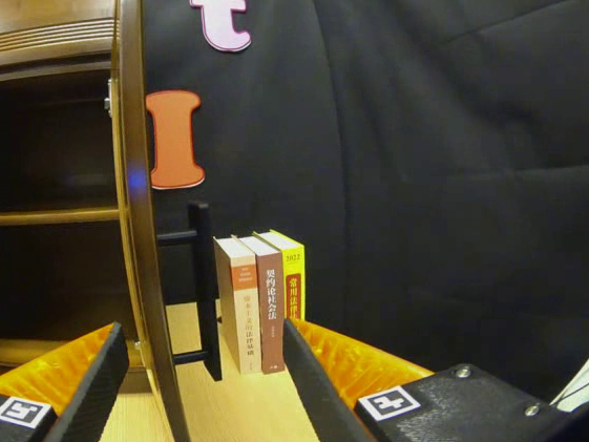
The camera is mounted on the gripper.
Operator: Can you measure point x=367, y=64 to point x=257, y=406? Answer in cm.
Robot: 113.8 cm
Operator: Can you measure point x=160, y=143 to point x=463, y=234? Answer in cm.
Robot: 93.0 cm
Operator: Can you measure point x=461, y=306 to point x=245, y=35? Answer in cm.
Robot: 123.7 cm
Operator: Need depth of point x=84, y=294 from the camera. Answer in cm.
Robot: 67.6 cm
